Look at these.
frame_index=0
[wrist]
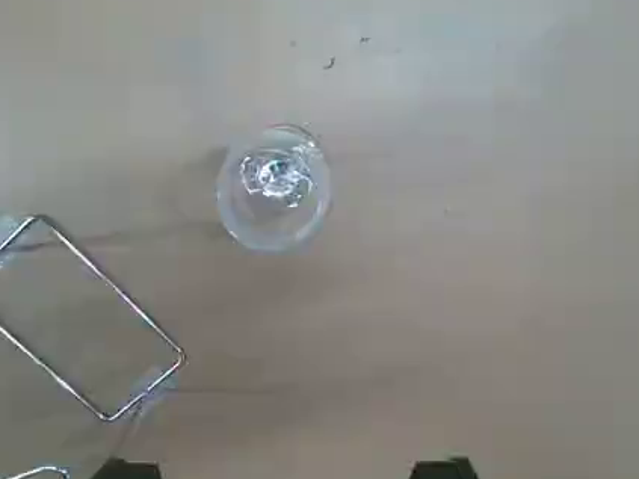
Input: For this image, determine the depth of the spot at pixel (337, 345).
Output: around 58.7 centimetres
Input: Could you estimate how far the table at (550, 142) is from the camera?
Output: around 54.4 centimetres
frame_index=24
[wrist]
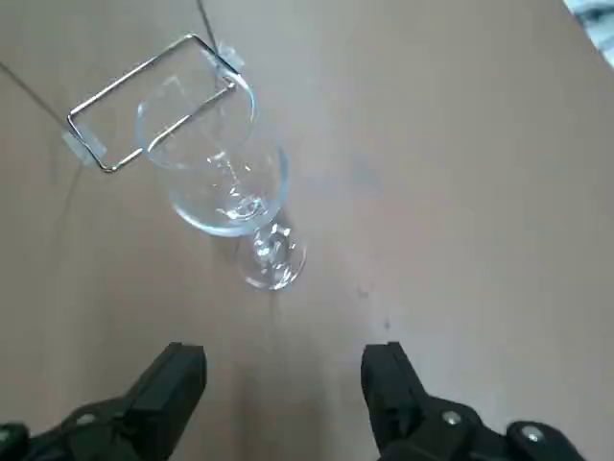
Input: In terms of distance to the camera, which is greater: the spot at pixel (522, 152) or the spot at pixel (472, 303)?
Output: the spot at pixel (522, 152)
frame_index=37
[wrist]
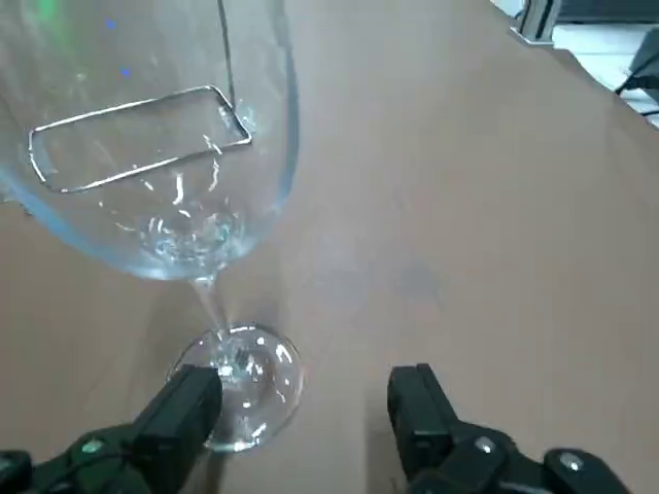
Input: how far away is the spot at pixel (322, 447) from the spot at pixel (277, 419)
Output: around 2.6 centimetres
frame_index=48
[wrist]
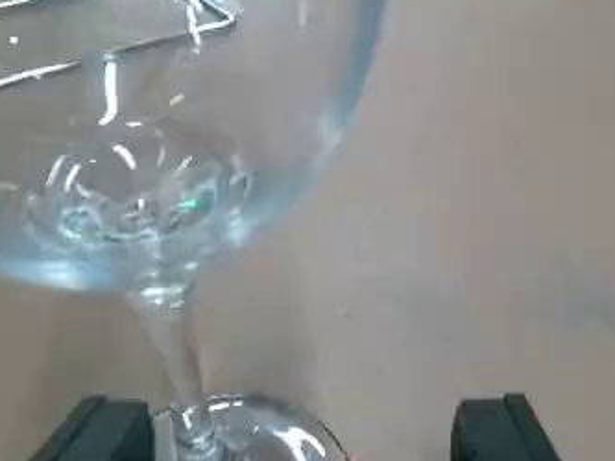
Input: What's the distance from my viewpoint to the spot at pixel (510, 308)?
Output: around 22.6 centimetres
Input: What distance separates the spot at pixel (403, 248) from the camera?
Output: around 25.0 centimetres
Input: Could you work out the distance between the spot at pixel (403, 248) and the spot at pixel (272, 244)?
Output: around 4.6 centimetres
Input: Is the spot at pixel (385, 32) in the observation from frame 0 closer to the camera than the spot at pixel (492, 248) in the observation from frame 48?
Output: no
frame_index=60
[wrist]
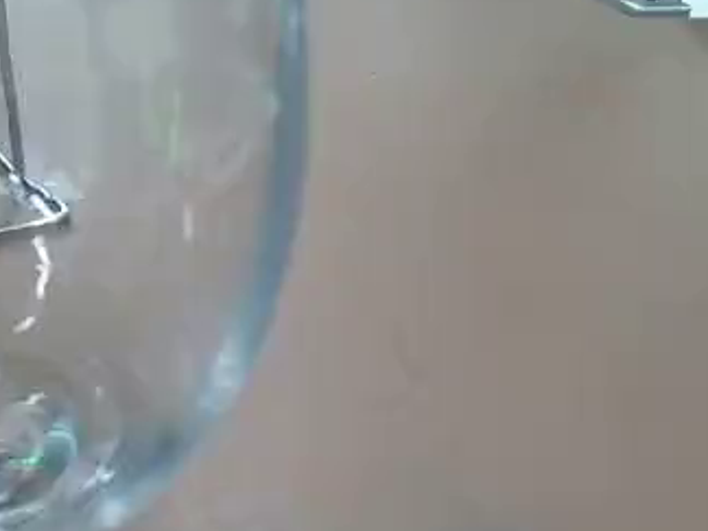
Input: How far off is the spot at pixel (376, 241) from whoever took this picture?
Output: around 36.0 centimetres
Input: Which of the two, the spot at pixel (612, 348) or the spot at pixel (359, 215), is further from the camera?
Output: the spot at pixel (359, 215)
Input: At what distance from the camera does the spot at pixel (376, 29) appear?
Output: around 62.1 centimetres
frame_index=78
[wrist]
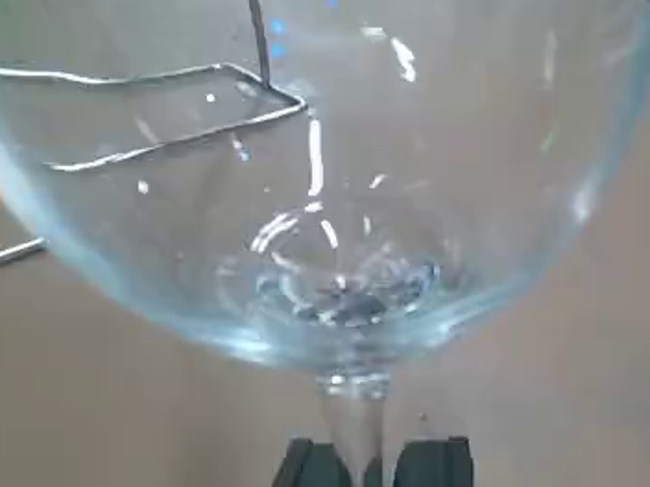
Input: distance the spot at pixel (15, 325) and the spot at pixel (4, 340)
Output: around 0.8 centimetres
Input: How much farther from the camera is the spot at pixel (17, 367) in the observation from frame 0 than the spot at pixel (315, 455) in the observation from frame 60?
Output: 34.0 centimetres
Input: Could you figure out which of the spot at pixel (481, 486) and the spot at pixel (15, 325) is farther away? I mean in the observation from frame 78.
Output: the spot at pixel (15, 325)
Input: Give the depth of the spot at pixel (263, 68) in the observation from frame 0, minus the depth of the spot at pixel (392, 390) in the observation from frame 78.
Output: 30.6 centimetres
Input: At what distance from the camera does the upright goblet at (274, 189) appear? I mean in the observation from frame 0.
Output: around 55.0 centimetres
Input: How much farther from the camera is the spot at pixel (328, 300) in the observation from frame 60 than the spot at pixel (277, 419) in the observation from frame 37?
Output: 12.4 centimetres
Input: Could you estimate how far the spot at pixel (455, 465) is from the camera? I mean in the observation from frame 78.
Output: around 12.8 centimetres
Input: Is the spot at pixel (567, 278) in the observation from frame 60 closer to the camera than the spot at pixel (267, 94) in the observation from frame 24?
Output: yes
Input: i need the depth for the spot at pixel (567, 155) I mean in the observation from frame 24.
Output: around 37.8 centimetres
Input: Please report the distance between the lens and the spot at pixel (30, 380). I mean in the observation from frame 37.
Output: around 20.5 centimetres
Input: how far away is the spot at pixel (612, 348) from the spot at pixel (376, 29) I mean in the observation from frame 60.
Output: around 37.7 centimetres
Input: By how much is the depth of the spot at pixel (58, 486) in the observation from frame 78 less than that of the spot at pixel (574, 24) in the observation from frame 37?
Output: 52.2 centimetres
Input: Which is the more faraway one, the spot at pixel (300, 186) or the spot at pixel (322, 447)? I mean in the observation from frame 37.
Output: the spot at pixel (300, 186)
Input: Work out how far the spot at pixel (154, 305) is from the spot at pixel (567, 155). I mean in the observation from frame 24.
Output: around 44.0 centimetres
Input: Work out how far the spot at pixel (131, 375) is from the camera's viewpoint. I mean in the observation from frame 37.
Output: around 20.8 centimetres
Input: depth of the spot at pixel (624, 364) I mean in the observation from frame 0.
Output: around 60.0 centimetres
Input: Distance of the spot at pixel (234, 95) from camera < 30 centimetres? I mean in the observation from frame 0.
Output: no
